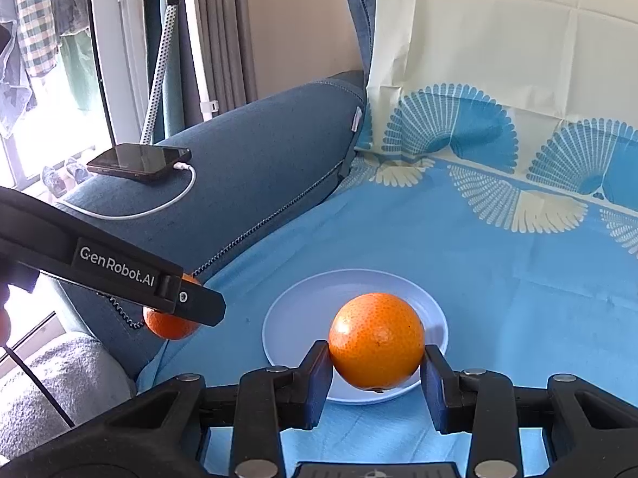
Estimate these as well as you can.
the orange @ (377,333) real width (centimeters): 3
